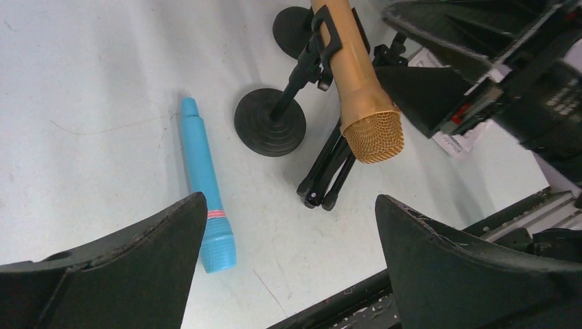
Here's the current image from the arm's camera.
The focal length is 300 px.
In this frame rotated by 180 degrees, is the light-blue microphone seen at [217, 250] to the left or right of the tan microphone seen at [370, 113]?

right

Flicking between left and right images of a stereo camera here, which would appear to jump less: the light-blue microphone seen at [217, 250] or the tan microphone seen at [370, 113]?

the light-blue microphone

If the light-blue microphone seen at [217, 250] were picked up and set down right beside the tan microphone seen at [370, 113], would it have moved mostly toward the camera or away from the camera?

toward the camera

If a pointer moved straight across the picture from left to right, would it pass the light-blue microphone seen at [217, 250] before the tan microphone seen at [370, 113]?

yes

